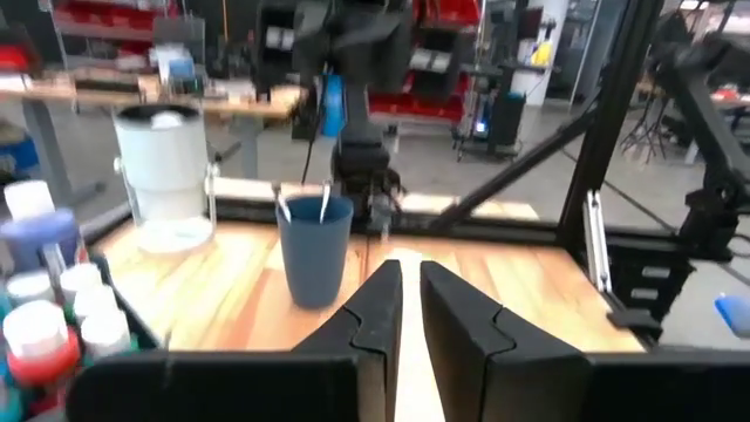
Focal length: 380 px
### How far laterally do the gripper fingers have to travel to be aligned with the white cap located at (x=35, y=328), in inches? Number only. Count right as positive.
-8.6

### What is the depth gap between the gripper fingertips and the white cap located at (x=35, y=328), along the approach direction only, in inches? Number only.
3.7

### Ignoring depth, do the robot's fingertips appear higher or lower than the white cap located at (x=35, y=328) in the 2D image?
higher

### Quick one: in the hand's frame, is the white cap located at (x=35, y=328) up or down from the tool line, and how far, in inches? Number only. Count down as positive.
3.5

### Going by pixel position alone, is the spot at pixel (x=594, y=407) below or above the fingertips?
below

